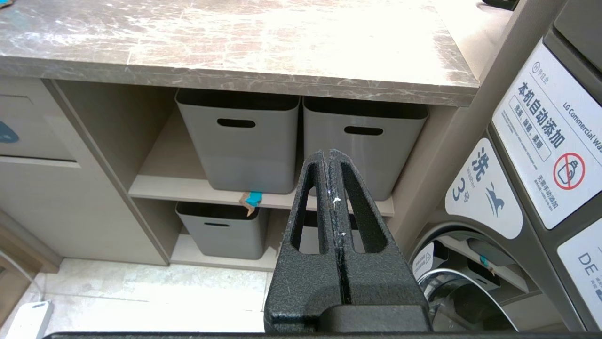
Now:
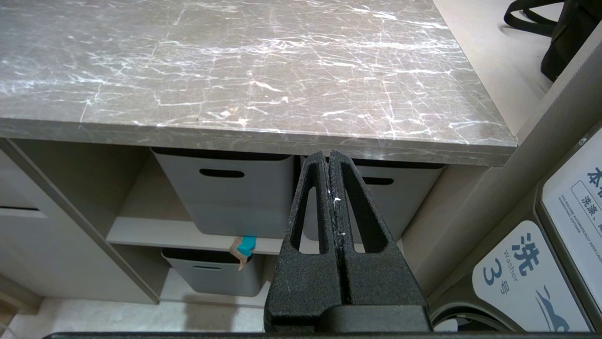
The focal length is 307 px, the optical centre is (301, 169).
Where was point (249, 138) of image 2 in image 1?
[263, 79]
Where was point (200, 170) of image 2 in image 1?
[218, 120]
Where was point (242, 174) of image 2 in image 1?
[254, 124]
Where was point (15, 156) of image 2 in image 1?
[62, 104]
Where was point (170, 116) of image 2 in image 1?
[199, 61]
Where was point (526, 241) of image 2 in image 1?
[481, 154]
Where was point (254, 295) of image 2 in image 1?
[258, 258]
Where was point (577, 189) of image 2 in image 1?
[512, 103]
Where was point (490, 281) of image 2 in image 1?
[457, 197]
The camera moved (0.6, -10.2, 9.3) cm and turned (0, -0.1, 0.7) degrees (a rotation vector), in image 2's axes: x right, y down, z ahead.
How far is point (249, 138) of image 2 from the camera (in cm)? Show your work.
Same point in image 1: (263, 79)
Lens distortion: small
Without the rotation = (263, 79) rotated by (0, 0.1, -0.7) degrees = (262, 79)
Parallax in y = 79 - 138 = -59 px
Pixels from centre = 79 - 169 = -90 px
Depth = (focal length * move down - pixels from centre * move ahead) / parallax = (307 * (-10.2) - (-90) * 9.3) / (-59) = (-3131.4 - (-837)) / (-59) = -2294.4 / (-59) = 38.9 cm
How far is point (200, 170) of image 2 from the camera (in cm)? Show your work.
Same point in image 1: (218, 120)
Lens distortion: small
Without the rotation = (218, 120) rotated by (0, 0.1, -0.7) degrees = (218, 121)
Parallax in y = 121 - 170 = -49 px
Pixels from centre = 121 - 169 = -48 px
Depth = (focal length * move down - pixels from centre * move ahead) / parallax = (307 * (-10.2) - (-48) * 9.3) / (-49) = (-3131.4 - (-446.4)) / (-49) = -2685 / (-49) = 54.8 cm
